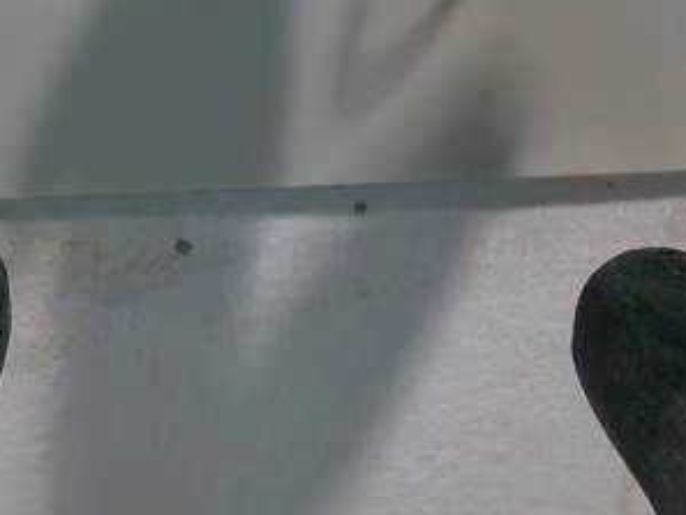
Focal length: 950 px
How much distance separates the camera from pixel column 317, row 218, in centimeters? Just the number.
27.4

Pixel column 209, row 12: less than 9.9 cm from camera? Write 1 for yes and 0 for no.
0

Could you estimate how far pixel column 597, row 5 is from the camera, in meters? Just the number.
0.272

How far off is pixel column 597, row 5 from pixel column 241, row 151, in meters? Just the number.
0.109

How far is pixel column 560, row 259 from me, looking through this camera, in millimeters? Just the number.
312

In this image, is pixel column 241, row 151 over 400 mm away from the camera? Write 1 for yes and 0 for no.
0

